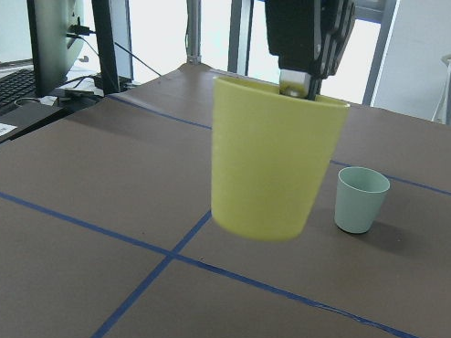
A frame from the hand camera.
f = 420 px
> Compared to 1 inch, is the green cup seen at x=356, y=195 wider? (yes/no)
Yes.
